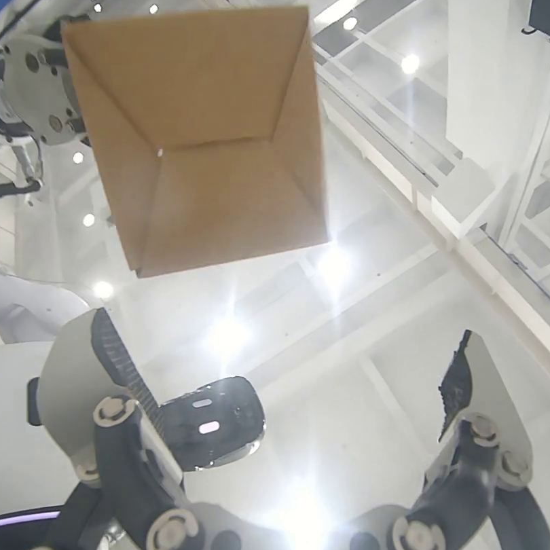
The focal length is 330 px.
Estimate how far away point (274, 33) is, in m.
0.10
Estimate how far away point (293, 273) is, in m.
5.73
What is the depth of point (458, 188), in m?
4.24
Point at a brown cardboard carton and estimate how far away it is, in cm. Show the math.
Location: (200, 110)
Edges: (94, 152), (320, 125)
Span in pixels = sqrt((320 - 94)^2 + (152 - 125)^2) = 228 px
Physical span: about 7.8 cm
Depth = focal length * physical span / span in pixels = 330 * 7.8 / 228 = 11.3 cm
